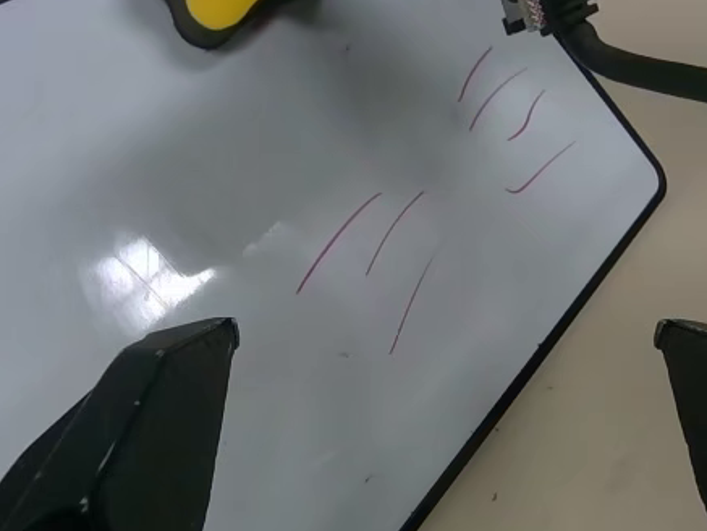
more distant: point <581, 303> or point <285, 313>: point <581, 303>
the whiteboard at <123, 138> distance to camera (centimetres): 20.2
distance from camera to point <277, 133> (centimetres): 22.9
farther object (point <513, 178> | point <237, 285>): point <513, 178>
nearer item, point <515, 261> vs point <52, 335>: point <52, 335>
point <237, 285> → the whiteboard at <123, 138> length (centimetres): 5.7
